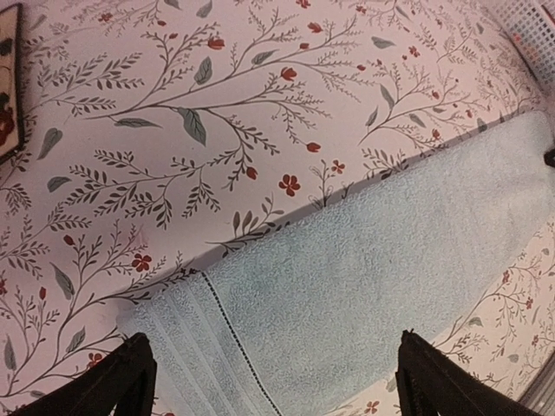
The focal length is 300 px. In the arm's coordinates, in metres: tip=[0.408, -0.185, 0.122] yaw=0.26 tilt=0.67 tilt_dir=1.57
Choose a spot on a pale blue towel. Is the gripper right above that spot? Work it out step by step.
Pale blue towel: pixel (291, 325)
Spot straight below the gripper: (243, 306)
Offset right in the image ~ 0.037 m
Offset up in the image ~ -0.016 m
Image right, in the arm's axes = (cos(yaw), sin(yaw)) = (cos(0.26), sin(0.26)) = (0.966, 0.257)
Image up, in the arm's axes = (-sin(yaw), cos(yaw)) = (-0.257, 0.966)
Move = offset right * image right + offset up * image up = 0.037 * (0.966, 0.257) + (-0.016) * (-0.257, 0.966) = (0.040, -0.006) m
New position = tip + move = (0.408, -0.185) + (0.040, -0.006) = (0.448, -0.191) m
Length of the move = sqrt(0.040**2 + (-0.006)**2) = 0.040 m
Lined up (within 0.02 m)? 0.040 >= 0.02, so no
